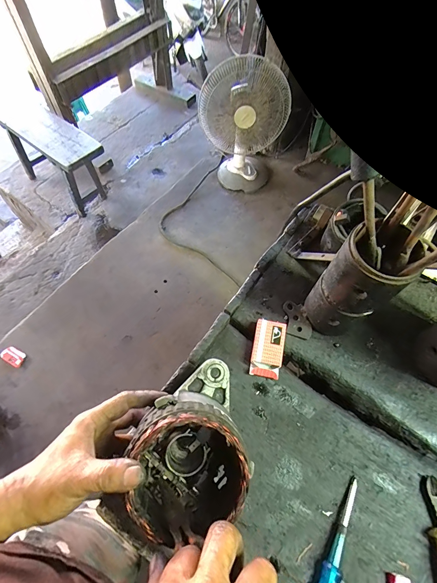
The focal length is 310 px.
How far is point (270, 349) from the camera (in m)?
0.427
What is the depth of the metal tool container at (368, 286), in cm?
39.2
